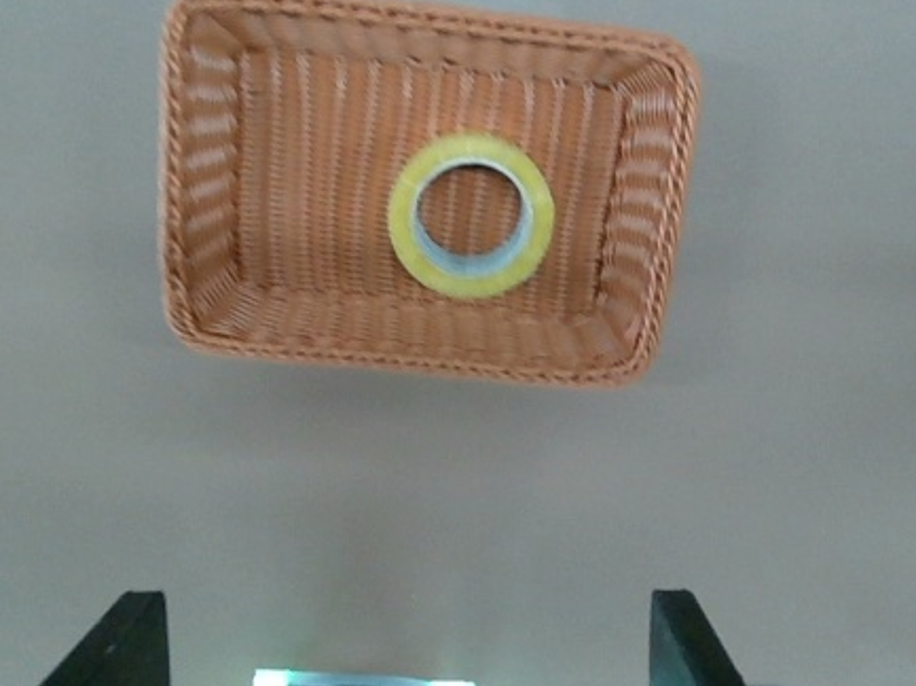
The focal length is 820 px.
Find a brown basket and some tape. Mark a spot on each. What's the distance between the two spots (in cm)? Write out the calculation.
Brown basket: pixel (303, 94), depth ≈ 57.3 cm
Tape: pixel (491, 274), depth ≈ 58.2 cm
Difference across the image ≈ 18.2 cm
Depth difference = 58.2 - 57.3 = 0.9 cm
Total distance = √(difference across the image² + depth difference²) = √(18.2² + 0.9²) = 18.2 cm
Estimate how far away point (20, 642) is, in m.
0.690
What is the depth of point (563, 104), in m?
0.583
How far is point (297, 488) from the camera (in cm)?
66.1
